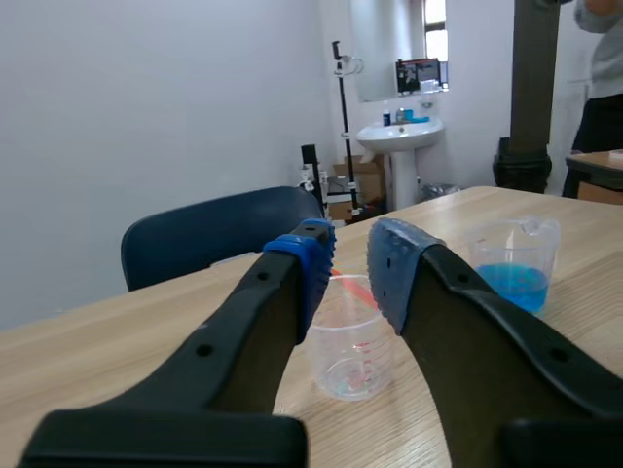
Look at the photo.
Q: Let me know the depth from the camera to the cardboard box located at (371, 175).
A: ~266.1 centimeters
